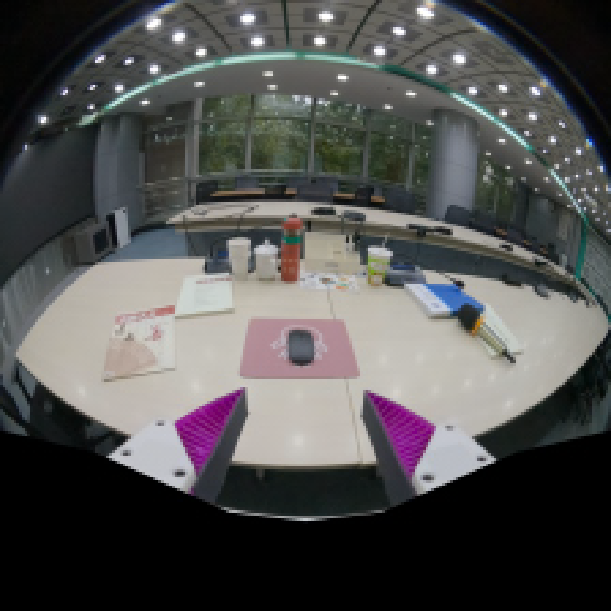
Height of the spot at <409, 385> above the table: 0.0 inches
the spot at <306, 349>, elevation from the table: 0.7 inches
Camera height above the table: 15.4 inches
